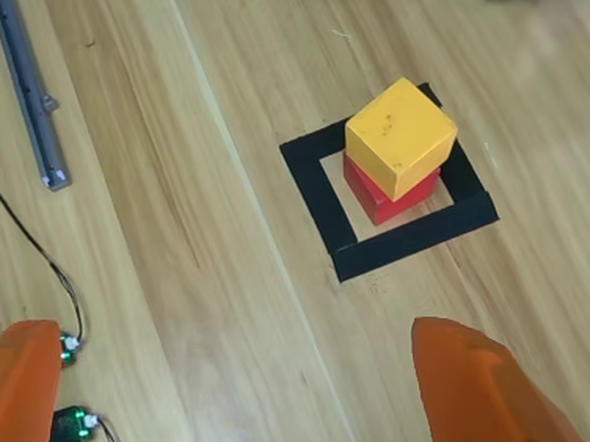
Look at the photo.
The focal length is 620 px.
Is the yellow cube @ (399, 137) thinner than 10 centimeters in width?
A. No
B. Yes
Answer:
B
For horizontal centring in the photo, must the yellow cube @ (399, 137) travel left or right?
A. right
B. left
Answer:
B
